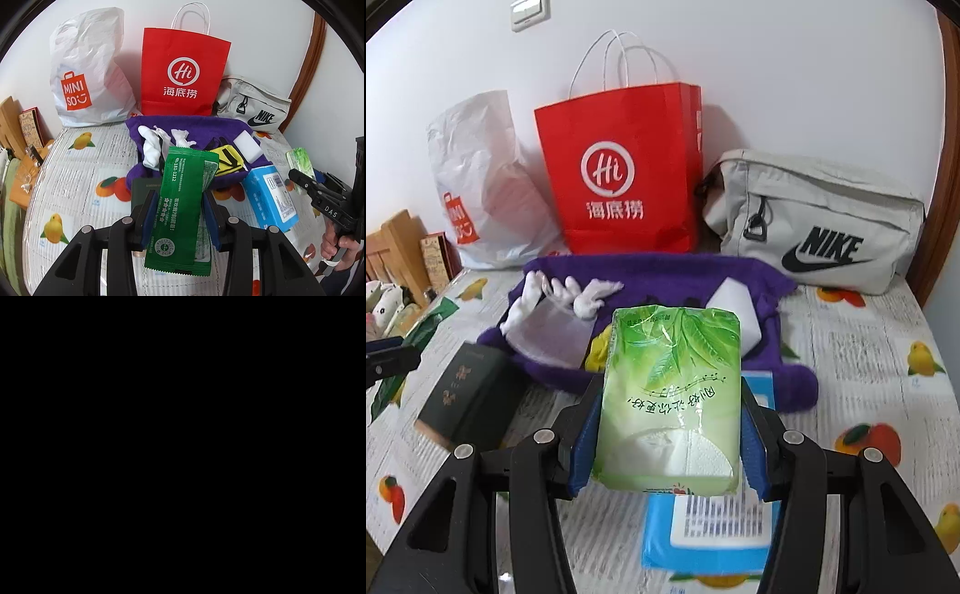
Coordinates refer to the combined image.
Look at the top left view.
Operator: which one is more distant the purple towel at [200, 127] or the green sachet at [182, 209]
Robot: the purple towel
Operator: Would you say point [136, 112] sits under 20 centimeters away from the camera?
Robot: nope
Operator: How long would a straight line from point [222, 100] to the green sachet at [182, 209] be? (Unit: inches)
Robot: approximately 16.5 inches
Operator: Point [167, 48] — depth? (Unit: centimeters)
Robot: approximately 26.5 centimeters
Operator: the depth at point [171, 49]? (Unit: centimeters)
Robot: approximately 26.8 centimeters
